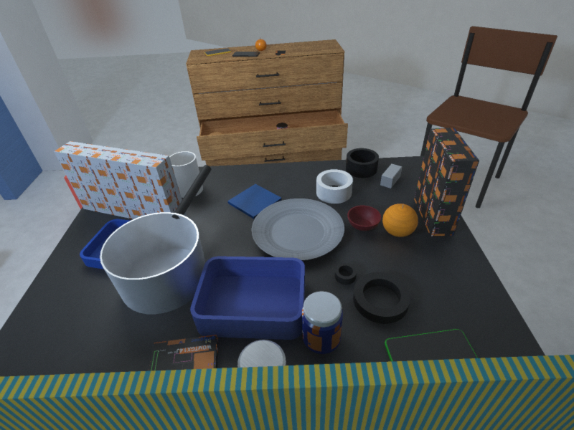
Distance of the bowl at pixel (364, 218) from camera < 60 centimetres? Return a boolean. False
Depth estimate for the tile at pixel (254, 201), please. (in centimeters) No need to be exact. 103
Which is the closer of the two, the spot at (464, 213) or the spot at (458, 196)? spot at (458, 196)
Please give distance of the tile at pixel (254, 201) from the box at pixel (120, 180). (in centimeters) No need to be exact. 35
